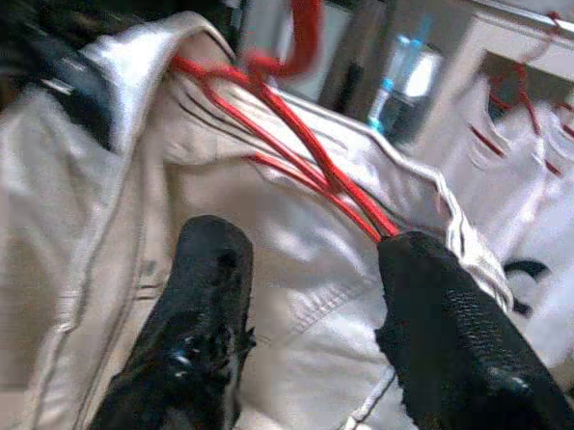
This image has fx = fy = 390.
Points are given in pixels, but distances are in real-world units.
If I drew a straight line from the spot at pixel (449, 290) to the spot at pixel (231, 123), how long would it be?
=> 135 mm
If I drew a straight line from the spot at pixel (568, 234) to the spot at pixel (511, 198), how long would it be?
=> 88 mm
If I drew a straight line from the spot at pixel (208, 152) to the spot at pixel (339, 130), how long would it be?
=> 62 mm
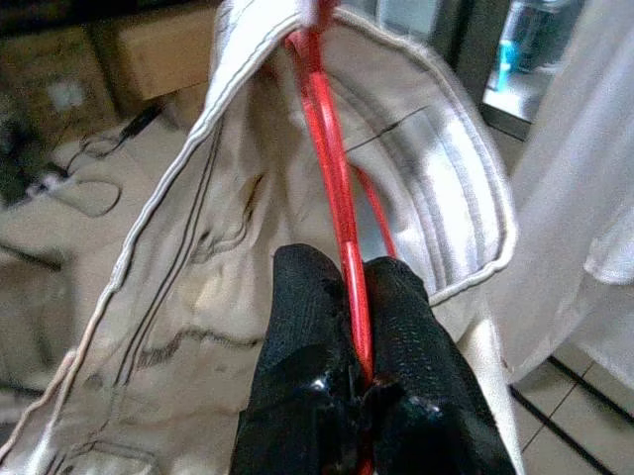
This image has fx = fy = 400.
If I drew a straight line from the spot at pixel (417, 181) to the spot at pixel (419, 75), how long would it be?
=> 36 mm
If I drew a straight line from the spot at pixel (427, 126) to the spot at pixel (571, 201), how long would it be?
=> 638 mm
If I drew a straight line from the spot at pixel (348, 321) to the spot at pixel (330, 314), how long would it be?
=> 3 mm
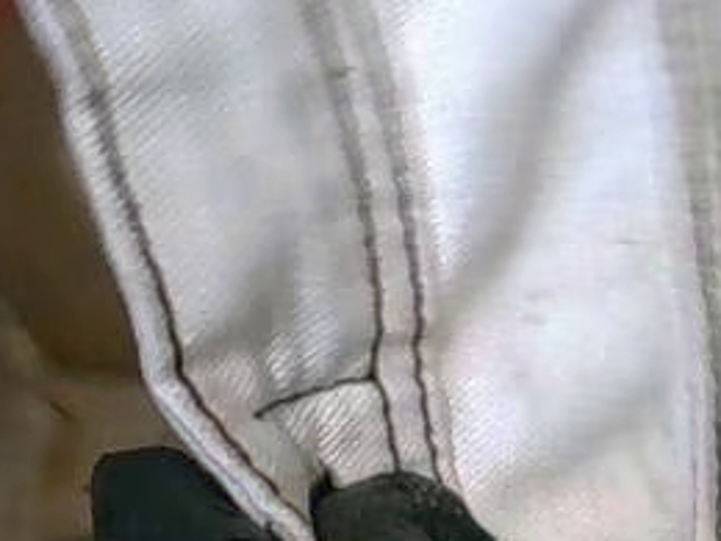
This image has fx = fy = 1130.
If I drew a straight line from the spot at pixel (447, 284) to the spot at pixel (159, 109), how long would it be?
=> 32 mm
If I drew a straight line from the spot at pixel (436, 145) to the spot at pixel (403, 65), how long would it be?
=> 8 mm
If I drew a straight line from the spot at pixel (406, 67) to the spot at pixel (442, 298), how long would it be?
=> 22 mm
